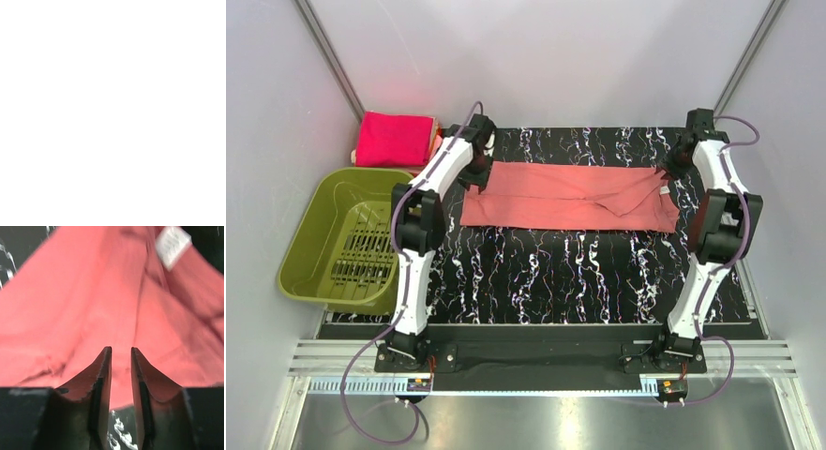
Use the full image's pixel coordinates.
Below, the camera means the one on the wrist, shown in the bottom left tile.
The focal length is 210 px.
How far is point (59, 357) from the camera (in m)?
0.322
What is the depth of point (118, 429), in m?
0.361
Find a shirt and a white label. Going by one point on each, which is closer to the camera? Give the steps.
Shirt: at (100, 301), depth: about 25.4 cm
White label: at (174, 245), depth: about 19.8 cm
Comparison: 19.8 < 25.4
Closer to the camera: white label
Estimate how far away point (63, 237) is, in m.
0.234
